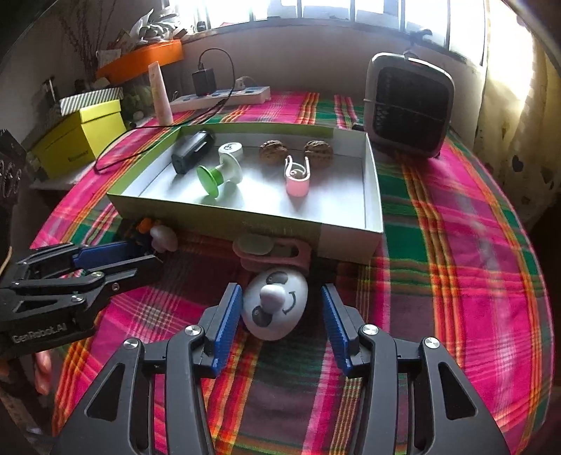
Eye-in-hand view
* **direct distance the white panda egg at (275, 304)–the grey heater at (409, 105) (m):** 0.259
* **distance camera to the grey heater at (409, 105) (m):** 0.187
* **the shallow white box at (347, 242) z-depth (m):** 0.129
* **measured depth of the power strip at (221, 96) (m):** 0.383
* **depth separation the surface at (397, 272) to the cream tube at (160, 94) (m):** 0.169
